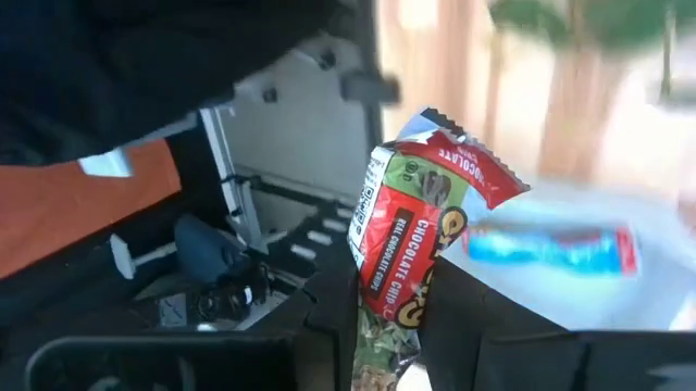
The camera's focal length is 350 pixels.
Let me know the depth of the red-wrapped granola bar near column 419, row 235. Answer in centimetres.
8.3 cm
Is point column 519, row 66 nearer than 50 cm to the camera or not?
Yes
Give the depth of point column 489, row 276 relative to the camera. Answer in centimetres.
35.2 cm
